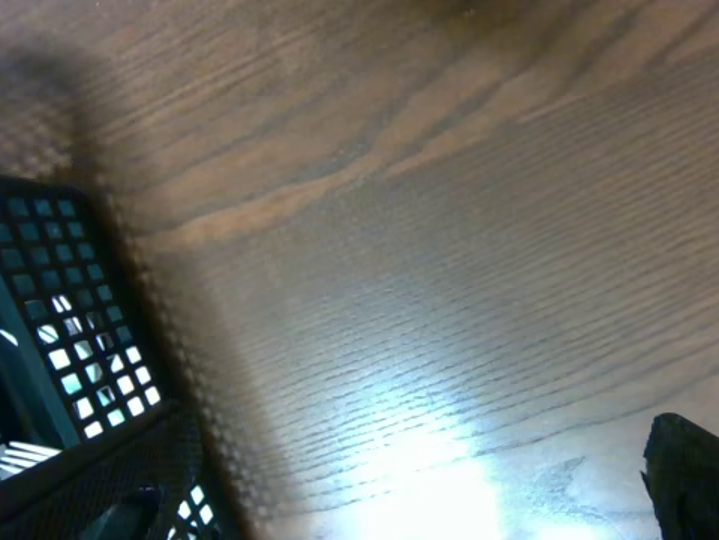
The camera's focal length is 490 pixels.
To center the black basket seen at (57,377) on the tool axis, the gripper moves 15.5 centimetres left and 5.7 centimetres down.
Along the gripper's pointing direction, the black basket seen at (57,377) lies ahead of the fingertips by 9.5 centimetres.
